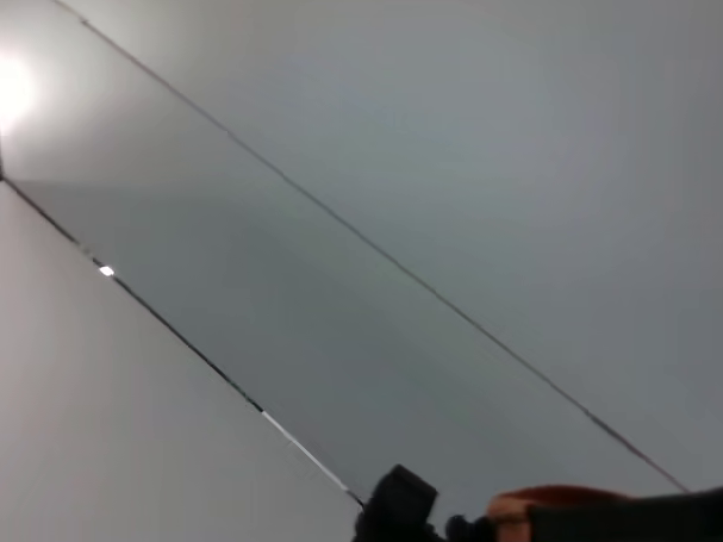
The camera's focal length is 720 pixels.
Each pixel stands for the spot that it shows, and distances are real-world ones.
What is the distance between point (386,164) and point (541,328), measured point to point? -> Approximately 193 millimeters.
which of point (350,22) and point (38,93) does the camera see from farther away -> It's point (38,93).
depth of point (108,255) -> Around 1066 millimeters.
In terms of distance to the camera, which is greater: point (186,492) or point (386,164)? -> Point (186,492) is further.
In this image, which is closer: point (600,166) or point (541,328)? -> Looks like point (600,166).
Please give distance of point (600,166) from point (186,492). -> roughly 679 millimeters
